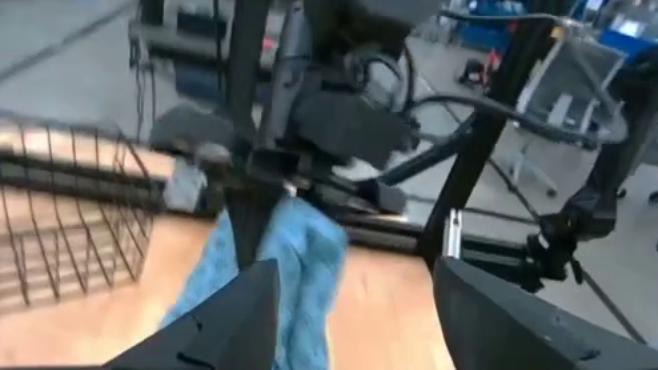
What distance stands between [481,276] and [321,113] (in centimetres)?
17.8

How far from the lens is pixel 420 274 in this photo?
0.712m

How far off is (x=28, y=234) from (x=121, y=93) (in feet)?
8.220

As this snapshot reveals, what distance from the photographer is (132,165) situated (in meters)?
0.713

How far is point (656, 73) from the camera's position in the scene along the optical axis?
2.010 feet

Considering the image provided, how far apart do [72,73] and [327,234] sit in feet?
10.402

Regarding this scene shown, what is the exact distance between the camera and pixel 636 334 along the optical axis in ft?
7.630

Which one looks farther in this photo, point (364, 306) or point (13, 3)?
point (13, 3)

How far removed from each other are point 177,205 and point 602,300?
2704 mm

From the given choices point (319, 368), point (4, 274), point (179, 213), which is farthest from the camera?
point (179, 213)

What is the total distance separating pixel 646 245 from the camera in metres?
3.388

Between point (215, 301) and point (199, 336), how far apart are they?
0.044 ft

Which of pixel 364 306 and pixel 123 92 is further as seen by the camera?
pixel 123 92

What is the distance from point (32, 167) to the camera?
24.80 inches

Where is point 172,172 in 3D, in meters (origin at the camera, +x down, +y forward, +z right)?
(-0.021, 0.711, -0.260)

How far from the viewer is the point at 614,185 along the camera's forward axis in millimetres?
695

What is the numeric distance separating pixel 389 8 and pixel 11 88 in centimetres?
288.7

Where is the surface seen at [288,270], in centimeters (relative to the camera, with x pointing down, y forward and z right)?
(4.6, 22.9, -2.2)

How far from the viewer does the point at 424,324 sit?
2.008ft

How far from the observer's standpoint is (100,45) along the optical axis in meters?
3.323

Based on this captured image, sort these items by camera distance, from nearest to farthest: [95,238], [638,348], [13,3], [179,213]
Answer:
[638,348]
[95,238]
[179,213]
[13,3]

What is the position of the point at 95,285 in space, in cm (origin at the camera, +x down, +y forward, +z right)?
(12.0, 50.0, -27.8)

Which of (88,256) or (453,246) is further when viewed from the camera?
(453,246)
